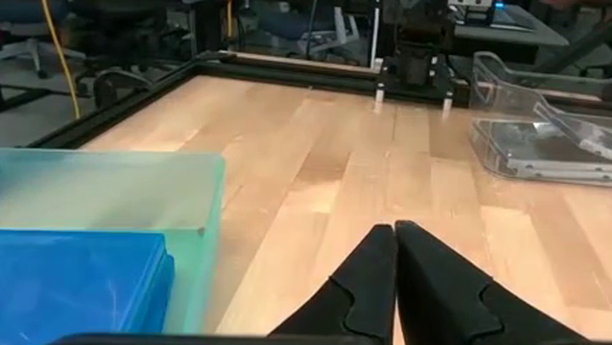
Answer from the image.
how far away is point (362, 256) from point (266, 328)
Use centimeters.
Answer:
24
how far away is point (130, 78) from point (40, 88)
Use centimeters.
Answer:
309
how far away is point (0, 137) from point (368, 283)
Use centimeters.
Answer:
301
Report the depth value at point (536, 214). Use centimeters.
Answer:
45
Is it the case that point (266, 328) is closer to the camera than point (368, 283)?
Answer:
No.
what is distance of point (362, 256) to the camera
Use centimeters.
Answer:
8
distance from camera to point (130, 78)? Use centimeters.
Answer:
65
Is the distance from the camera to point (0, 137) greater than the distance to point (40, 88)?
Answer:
No.
